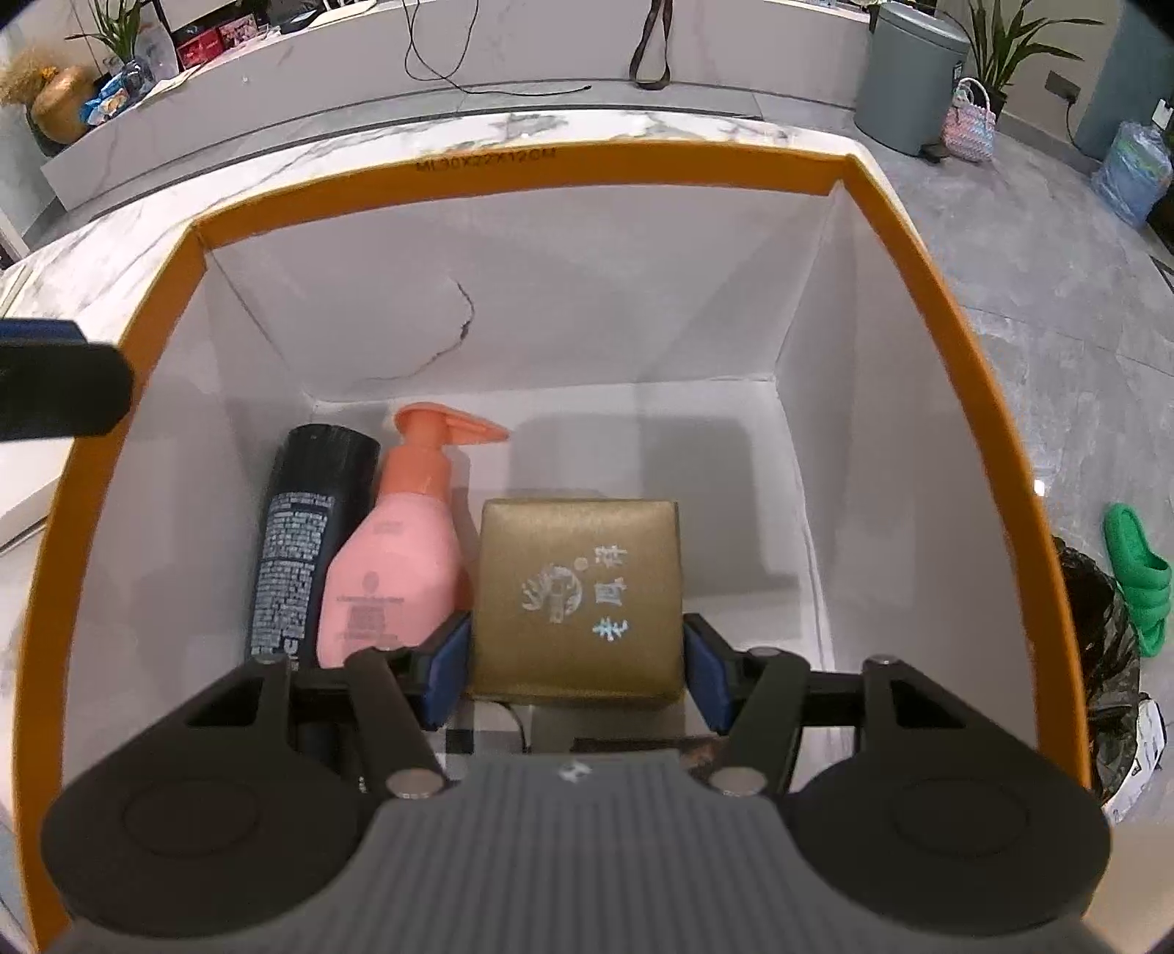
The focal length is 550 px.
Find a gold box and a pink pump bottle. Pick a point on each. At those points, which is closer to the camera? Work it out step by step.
Gold box: pixel (577, 614), depth ≈ 12.7 cm
Pink pump bottle: pixel (393, 577), depth ≈ 15.2 cm
Comparison: 12.7 < 15.2
Closer to the camera: gold box
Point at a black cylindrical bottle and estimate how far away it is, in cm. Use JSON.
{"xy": [323, 472], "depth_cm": 18.4}
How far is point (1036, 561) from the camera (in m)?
0.07
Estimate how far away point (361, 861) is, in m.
0.04
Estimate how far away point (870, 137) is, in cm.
107.8
